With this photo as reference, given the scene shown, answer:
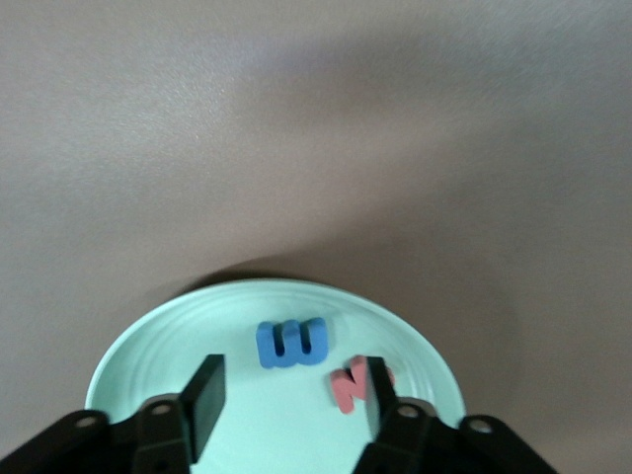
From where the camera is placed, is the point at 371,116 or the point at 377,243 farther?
the point at 377,243

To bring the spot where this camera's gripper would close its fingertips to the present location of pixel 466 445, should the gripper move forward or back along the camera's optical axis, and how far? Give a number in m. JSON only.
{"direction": "back", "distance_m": 0.063}

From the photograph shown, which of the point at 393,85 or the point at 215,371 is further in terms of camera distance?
the point at 393,85

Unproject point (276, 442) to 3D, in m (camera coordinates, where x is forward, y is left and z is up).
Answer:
(0.234, 0.026, -0.124)

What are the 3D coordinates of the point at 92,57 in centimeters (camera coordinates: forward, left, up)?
(16.2, 9.7, 7.8)

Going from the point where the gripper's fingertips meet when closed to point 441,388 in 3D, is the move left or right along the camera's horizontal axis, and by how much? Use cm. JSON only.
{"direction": "right", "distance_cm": 7.4}

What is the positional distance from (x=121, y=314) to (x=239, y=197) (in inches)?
3.70

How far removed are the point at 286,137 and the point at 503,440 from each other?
0.139 meters

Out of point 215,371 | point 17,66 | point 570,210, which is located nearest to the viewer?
point 215,371

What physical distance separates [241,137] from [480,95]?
0.108m

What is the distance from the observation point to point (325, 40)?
16.0 cm

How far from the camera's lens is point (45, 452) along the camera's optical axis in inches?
3.65

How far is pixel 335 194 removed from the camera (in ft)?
0.600

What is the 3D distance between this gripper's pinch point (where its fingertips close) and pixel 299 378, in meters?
0.055

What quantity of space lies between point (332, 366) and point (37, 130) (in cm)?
18.6

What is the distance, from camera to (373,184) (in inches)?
7.15

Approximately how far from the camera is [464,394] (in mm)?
225

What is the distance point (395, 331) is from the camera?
19.0 centimetres

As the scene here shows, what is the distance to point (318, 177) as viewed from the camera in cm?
18.0

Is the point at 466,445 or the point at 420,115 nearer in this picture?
the point at 466,445

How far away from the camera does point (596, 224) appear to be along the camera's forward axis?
0.621 ft

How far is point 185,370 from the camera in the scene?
0.215 meters

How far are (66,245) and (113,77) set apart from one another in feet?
0.284

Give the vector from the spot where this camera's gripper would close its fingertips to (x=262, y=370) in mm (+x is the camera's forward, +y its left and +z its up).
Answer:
(51, 22, -11)

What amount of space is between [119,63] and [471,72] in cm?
15.1

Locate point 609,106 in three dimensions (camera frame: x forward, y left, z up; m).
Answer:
(0.170, -0.130, 0.061)

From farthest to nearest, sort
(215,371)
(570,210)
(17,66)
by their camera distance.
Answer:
(570,210) → (17,66) → (215,371)
